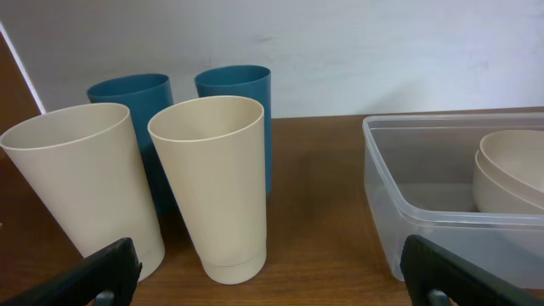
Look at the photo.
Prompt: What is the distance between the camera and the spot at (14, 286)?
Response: about 11.3 in

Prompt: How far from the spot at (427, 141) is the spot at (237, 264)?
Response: about 11.1 in

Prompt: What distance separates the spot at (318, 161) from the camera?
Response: about 18.1 in

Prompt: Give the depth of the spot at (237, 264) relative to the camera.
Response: about 10.2 in

